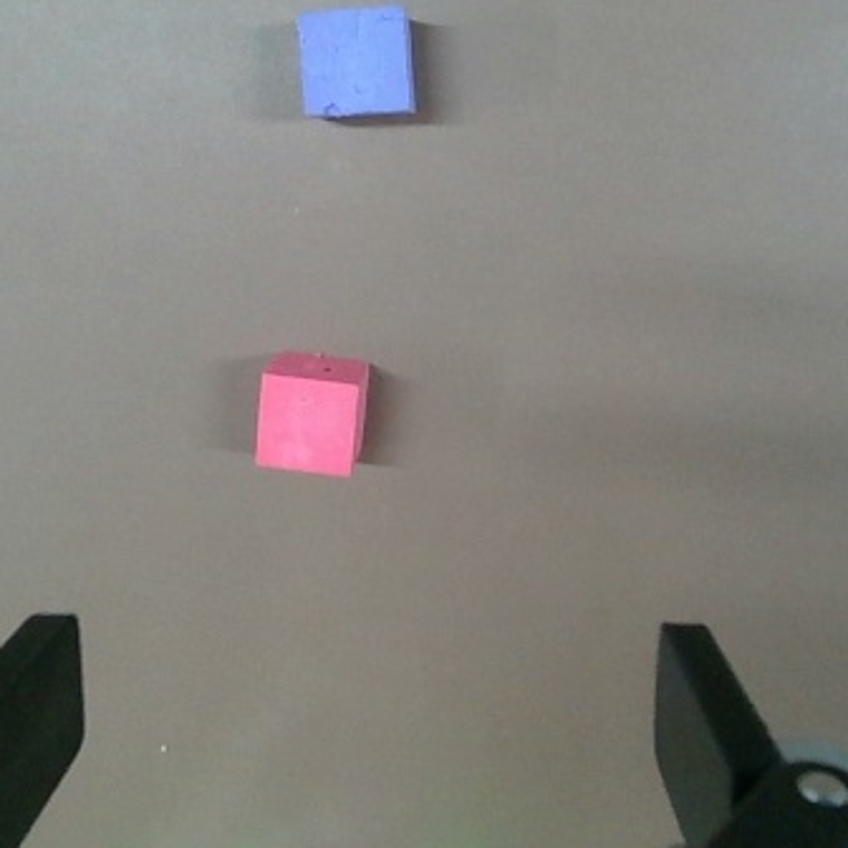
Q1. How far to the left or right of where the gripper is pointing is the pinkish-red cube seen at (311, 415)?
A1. left 6.4 cm

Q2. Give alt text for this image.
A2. Gripper's view of a pink block and a blue block on a plain grey-brown surface.

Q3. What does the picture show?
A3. A pinkish-red cube and a purple-blue cube sit on a plain grey-brown surface, with two dark gripper fingers at the lower corners.

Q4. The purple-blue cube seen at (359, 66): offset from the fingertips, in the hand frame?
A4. left 3.2 cm, up 16.5 cm and forward 41.3 cm

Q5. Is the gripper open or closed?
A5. The gripper is open, with its two fingers spread wide apart.

